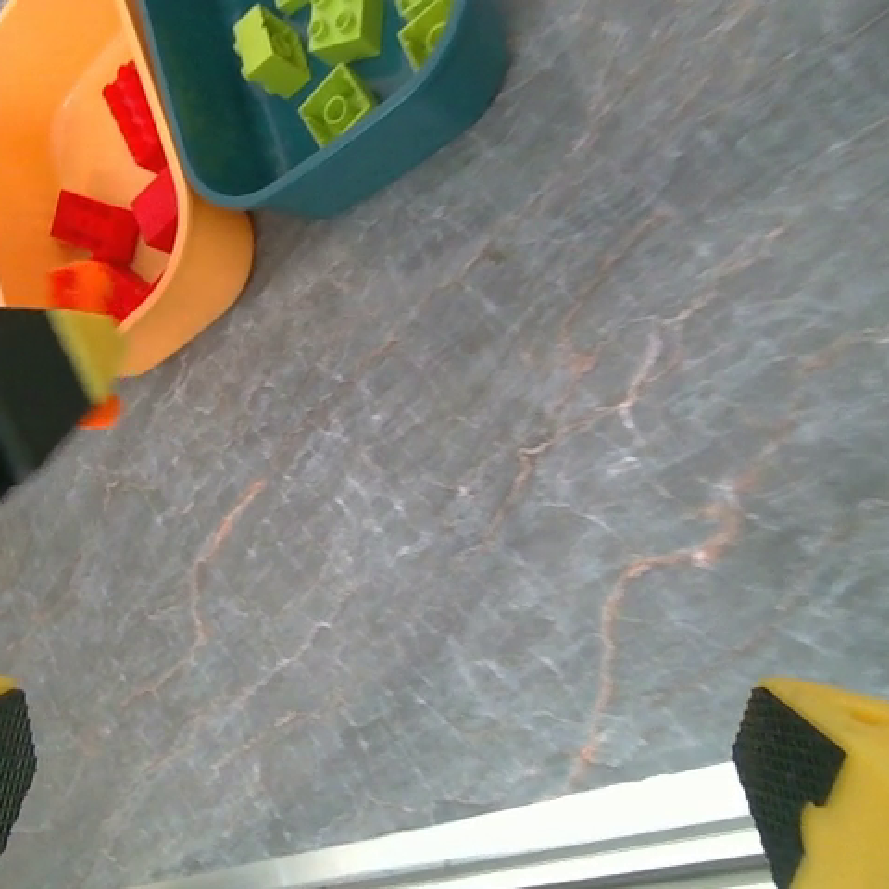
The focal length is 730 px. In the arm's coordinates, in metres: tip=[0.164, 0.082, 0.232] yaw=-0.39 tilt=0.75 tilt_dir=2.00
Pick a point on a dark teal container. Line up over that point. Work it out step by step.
Dark teal container: pixel (250, 156)
Spot straight below the gripper: (707, 545)
Gap right in the picture ≈ -0.220 m
Gap up in the picture ≈ 0.197 m
Picture right, in the arm's axes = (cos(yaw), sin(yaw)) = (cos(-0.39), sin(-0.39)) = (0.925, -0.380)
Picture up, in the arm's axes = (-sin(yaw), cos(yaw)) = (0.380, 0.925)
Move = gap right × picture right + gap up × picture up = -0.220 × (0.925, -0.380) + 0.197 × (0.380, 0.925) = (-0.129, 0.266) m
Goal = tip + move = (0.164, 0.082) + (-0.129, 0.266) = (0.035, 0.348) m
Length of the move = √((-0.129)² + 0.266²) = 0.296 m
Lined up already (within 0.02 m)? 0.296 ≥ 0.02, so no
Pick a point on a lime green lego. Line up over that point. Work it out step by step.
Lime green lego: pixel (267, 45)
Spot straight below the gripper: (707, 545)
Gap right in the picture ≈ -0.195 m
Gap up in the picture ≈ 0.244 m
Picture right, in the arm's axes = (cos(yaw), sin(yaw)) = (cos(-0.39), sin(-0.39)) = (0.925, -0.380)
Picture up, in the arm's axes = (-sin(yaw), cos(yaw)) = (0.380, 0.925)
Move = gap right × picture right + gap up × picture up = -0.195 × (0.925, -0.380) + 0.244 × (0.380, 0.925) = (-0.088, 0.300) m
Goal = tip + move = (0.164, 0.082) + (-0.088, 0.300) = (0.076, 0.382) m
Length of the move = √((-0.088)² + 0.300²) = 0.313 m
Lined up already (within 0.02 m)? 0.313 ≥ 0.02, so no
